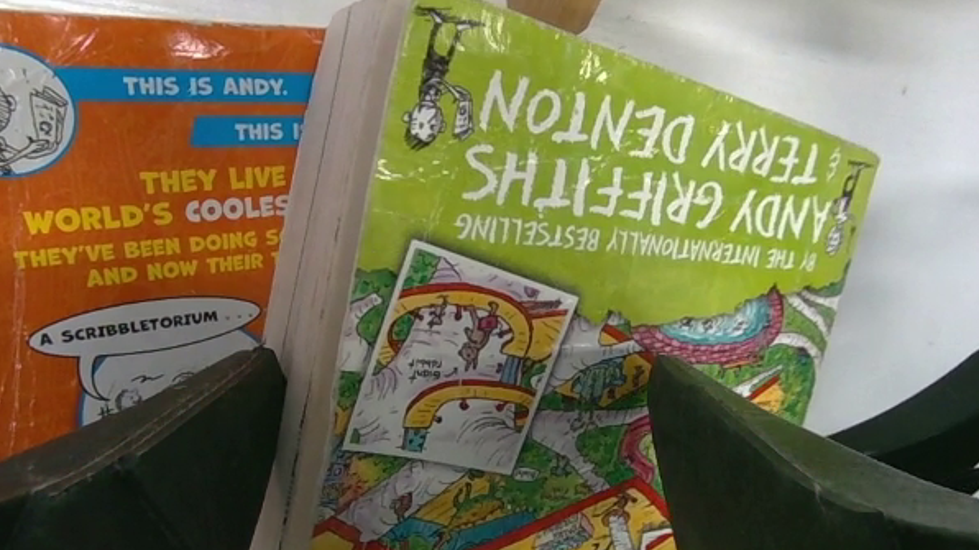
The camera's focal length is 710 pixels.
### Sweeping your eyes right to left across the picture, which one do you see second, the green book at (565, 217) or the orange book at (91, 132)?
The orange book

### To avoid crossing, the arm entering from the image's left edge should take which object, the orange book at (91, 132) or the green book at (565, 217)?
The orange book

